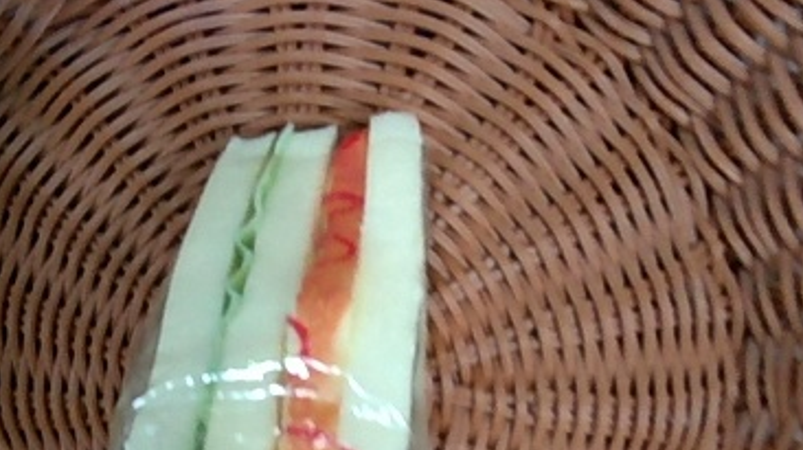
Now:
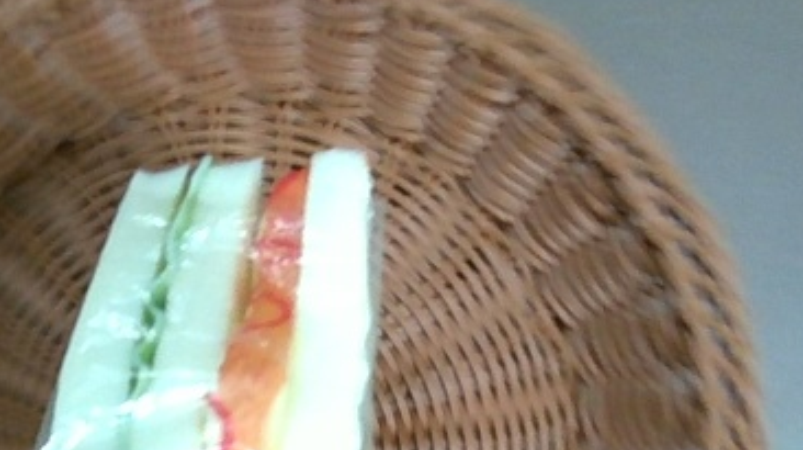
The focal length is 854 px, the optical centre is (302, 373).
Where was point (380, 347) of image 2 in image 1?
[505, 270]
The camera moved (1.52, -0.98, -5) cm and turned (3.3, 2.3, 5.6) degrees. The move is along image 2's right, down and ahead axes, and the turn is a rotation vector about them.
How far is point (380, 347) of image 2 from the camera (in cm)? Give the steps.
In image 1: (505, 270)
Lens distortion: small
Corrected for the turn = (505, 270) rotated by (-3.3, -2.3, -5.6) degrees = (460, 303)
Shift in x = 460 − 380 = 80 px
Pixels from centre = 460 − 302 = 158 px
Depth = (focal length × move right − pixels from centre × move ahead) ÷ shift = (854 × 1.52 − 158 × (-5)) ÷ 80 = (1298.08 − (-790)) ÷ 80 = 2088.08 ÷ 80 = 26.1 cm
